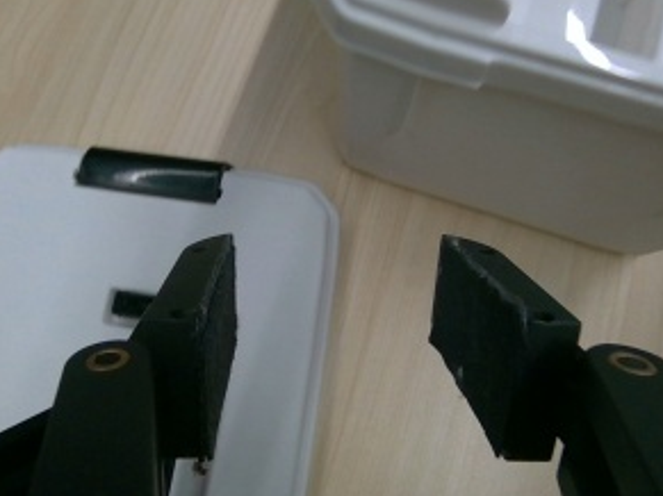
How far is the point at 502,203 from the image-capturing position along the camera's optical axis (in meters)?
0.23

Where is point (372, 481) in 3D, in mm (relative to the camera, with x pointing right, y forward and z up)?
(18, 223, -104)

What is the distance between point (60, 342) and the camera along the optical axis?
205 mm

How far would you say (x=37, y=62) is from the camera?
10.62 inches

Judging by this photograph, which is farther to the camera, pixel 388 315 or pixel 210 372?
pixel 388 315

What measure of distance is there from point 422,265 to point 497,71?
12.5 cm

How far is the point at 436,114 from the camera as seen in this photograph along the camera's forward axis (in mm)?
171

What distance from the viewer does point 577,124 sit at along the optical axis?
15.1 cm

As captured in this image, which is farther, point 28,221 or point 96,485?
point 28,221

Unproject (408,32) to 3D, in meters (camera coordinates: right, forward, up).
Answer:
(0.020, 0.129, 0.056)

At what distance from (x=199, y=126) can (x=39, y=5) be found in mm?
130

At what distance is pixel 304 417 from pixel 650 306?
0.17 m

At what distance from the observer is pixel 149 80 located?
0.27m

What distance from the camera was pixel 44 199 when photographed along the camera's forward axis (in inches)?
8.63

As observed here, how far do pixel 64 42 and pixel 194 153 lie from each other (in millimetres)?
109

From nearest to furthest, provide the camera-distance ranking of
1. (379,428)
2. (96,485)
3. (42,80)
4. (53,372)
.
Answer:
(96,485) → (53,372) → (379,428) → (42,80)

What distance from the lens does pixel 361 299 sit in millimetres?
240

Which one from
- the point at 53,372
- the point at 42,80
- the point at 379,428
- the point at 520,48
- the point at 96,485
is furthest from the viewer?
the point at 42,80

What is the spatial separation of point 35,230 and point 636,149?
236 mm

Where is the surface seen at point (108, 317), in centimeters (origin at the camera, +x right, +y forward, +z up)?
(-9.7, 20.8, -3.0)

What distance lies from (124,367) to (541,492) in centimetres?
21.7

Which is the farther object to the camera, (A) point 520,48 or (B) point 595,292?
(B) point 595,292

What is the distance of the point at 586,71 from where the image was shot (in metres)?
0.13
